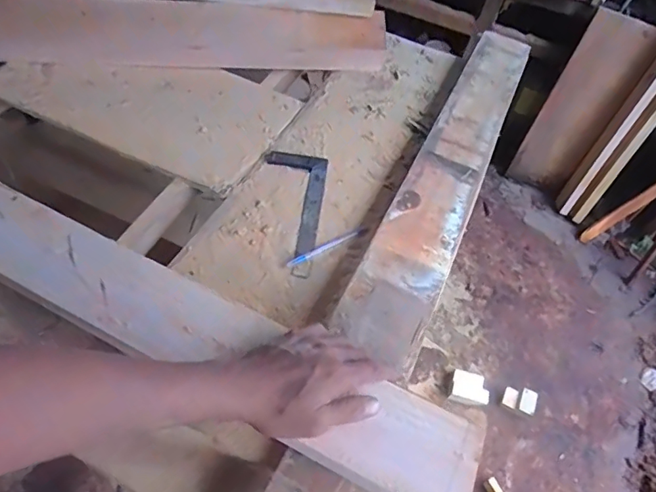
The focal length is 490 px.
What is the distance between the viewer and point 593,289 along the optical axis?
1.841 metres

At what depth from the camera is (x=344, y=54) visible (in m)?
1.043

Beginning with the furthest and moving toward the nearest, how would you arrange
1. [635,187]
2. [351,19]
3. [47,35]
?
[635,187] → [351,19] → [47,35]

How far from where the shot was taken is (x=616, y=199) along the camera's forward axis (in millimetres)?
1928

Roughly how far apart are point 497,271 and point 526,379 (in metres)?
0.407

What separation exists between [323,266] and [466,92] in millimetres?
534

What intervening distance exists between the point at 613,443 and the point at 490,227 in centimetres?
84.2

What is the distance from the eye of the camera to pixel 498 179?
213.8 centimetres

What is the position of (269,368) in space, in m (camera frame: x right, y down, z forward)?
(-0.050, 0.104, 0.416)

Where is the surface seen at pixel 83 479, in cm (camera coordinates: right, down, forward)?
(-60.1, 57.3, 120.0)

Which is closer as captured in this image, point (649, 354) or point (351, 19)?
point (351, 19)

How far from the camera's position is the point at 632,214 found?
1.943 meters

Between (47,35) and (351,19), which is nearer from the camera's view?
(47,35)

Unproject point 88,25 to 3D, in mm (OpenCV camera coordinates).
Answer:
(-439, -403, 894)

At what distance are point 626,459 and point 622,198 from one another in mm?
987

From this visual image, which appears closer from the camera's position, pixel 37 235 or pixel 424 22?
pixel 37 235

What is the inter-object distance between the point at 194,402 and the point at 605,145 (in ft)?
6.464

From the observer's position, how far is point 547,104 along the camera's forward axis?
1946 millimetres

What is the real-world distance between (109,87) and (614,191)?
6.008 ft

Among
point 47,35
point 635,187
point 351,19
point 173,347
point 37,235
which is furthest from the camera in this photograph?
point 635,187

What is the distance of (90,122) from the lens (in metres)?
0.906

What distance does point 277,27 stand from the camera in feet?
3.123

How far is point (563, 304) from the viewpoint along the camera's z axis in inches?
71.83
